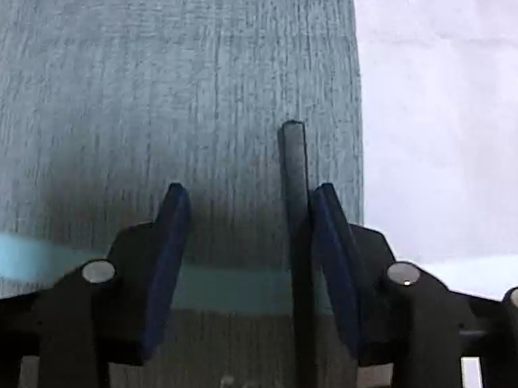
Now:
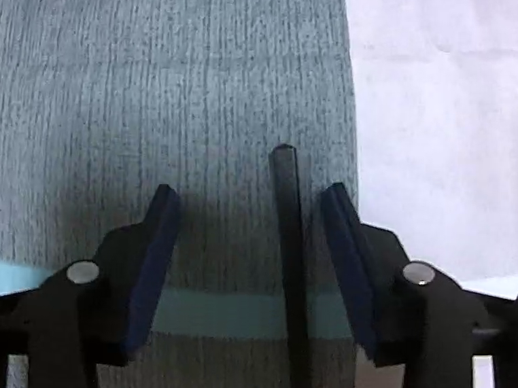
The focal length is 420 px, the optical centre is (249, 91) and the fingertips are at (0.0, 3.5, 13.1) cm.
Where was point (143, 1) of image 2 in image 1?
out of view
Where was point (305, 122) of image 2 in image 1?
[313, 100]
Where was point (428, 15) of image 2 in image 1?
[431, 4]
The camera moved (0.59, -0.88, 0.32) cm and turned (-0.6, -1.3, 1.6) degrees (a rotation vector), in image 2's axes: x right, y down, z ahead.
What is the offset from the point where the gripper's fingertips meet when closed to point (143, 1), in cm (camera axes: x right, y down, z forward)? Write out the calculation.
In image 1: out of view, so can't triangulate
Estimated depth ≈ 13.7 cm
Right of the camera ≈ -3.6 cm
Down from the camera ≈ -3.0 cm
From the fingertips = (right, down, depth) − fingertips = (-3.6, -3.0, 13.7) − (0.0, 3.5, 13.1) = (-3.6, -6.5, 0.6) cm
Between the fingers? no
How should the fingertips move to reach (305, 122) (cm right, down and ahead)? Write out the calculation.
In image 1: (313, 100)
Lens distortion: small
Without the rotation = (313, 100) rotated by (0.6, 1.3, -1.6) degrees = (323, 94)
Shift in y = 94 − 122 = -28 px
Pixels from centre = 94 − 91 = 3 px
Depth = (focal length × move down − pixels from centre × move ahead) / shift = (420 × (-0.88) − 3 × 0.32) / (-28) = (-369.6 − 0.96) / (-28) = -370.56 / (-28) = 13.2 cm
Right of the camera = (x − centre x) × depth / focal length = (305 − 249) × 13.2 / 420 = 1.8 cm
Down from the camera = (y − centre y) × depth / focal length = (122 − 91) × 13.2 / 420 = 1.0 cm
From the fingertips = (right, down, depth) − fingertips = (1.8, 1.0, 13.2) − (0.0, 3.5, 13.1) = (1.8, -2.5, 0.1) cm
Between the fingers? no
